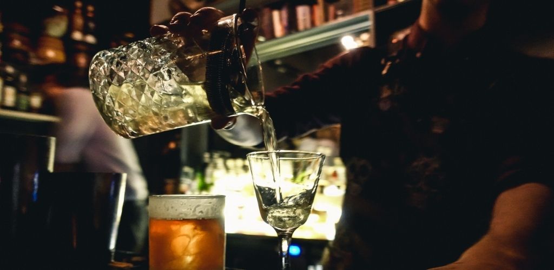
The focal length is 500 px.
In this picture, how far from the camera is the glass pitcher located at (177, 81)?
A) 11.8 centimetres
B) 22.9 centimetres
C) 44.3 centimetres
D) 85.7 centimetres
C) 44.3 centimetres
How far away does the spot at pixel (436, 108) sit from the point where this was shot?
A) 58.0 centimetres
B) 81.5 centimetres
A) 58.0 centimetres
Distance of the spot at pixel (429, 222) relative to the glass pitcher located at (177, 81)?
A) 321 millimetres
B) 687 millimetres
A) 321 millimetres
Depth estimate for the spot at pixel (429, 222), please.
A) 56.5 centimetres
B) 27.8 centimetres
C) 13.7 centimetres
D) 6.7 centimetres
A) 56.5 centimetres
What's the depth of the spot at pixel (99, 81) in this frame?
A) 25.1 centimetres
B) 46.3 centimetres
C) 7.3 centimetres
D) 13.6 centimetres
B) 46.3 centimetres
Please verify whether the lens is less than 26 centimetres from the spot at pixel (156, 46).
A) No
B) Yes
A) No
